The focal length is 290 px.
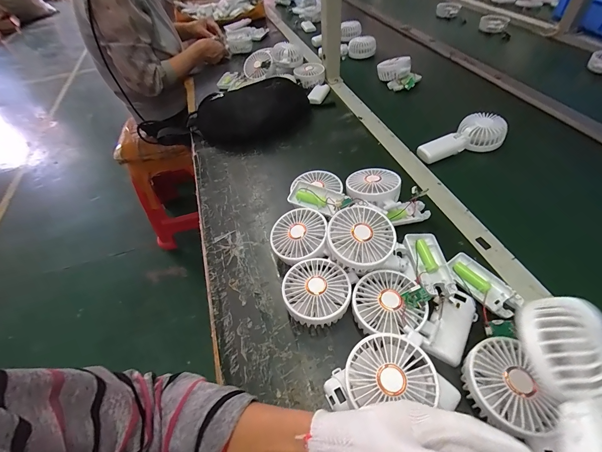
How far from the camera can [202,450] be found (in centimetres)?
25.6

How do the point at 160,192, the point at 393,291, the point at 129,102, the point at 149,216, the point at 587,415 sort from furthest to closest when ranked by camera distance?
1. the point at 160,192
2. the point at 149,216
3. the point at 129,102
4. the point at 393,291
5. the point at 587,415

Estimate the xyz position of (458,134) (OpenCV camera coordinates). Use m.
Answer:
(0.335, -0.195, 0.613)

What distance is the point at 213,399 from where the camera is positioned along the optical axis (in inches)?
11.05

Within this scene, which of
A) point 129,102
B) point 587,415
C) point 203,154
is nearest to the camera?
point 587,415

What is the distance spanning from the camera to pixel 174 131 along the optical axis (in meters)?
0.740

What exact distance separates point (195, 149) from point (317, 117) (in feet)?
0.999

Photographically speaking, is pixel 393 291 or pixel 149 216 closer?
pixel 393 291

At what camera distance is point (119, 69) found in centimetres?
88.5

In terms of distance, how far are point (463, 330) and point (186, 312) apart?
1.115 metres

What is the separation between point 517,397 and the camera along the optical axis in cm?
27.7

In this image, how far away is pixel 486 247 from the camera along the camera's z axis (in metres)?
0.436

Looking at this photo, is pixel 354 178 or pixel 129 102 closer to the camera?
pixel 354 178

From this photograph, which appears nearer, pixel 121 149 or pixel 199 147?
pixel 199 147

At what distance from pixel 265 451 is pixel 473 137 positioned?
640 mm

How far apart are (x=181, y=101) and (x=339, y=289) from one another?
0.951m

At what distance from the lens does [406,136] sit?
36.90 inches

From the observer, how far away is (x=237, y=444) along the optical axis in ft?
0.844

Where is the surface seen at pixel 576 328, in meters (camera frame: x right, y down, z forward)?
(0.208, 0.077, 0.217)

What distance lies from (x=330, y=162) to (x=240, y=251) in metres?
0.288

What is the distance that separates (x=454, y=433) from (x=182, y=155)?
119.4 cm

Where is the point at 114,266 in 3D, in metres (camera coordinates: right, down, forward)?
(-0.980, 0.213, 1.511)

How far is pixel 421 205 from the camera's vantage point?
1.592 feet
